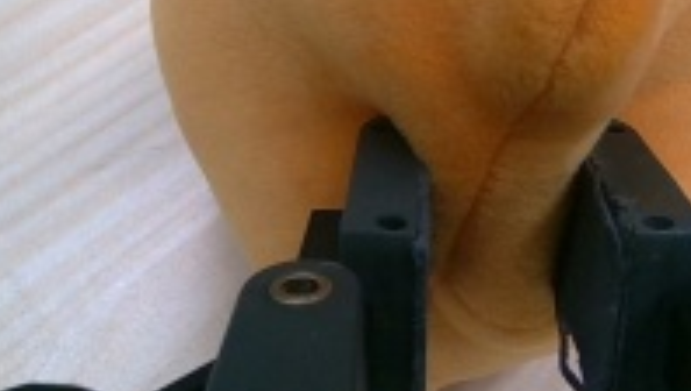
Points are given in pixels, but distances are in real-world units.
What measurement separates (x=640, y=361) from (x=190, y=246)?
11.1 centimetres

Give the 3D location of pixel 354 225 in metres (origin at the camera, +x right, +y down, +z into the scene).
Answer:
(0.001, 0.003, 0.078)

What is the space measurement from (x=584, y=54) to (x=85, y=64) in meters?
0.151

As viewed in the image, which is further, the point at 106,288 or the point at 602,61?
the point at 106,288

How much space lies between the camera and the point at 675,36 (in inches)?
3.37

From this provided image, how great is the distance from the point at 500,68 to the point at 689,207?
0.081 ft

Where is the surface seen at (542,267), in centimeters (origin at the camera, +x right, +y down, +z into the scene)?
(2.5, 0.9, 9.6)

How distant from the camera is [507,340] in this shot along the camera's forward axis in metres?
0.107

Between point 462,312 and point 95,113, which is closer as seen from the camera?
point 462,312

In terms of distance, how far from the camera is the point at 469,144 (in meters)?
0.086

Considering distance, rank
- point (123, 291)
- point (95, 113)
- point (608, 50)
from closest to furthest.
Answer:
1. point (608, 50)
2. point (123, 291)
3. point (95, 113)

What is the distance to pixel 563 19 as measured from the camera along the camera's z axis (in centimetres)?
7.1

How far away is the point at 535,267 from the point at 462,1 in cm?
3.7

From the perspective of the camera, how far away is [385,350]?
0.265 feet

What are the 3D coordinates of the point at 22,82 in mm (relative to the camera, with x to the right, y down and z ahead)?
(-77, -28, 189)

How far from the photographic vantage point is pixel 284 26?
92 mm

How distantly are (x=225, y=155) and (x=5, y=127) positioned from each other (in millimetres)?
89

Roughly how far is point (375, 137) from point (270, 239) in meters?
0.036

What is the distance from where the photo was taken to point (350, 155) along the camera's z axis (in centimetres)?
10.1

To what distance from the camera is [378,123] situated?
97 mm

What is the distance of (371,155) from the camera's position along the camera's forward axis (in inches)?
3.57

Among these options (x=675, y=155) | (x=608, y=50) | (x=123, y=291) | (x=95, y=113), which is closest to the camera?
(x=608, y=50)
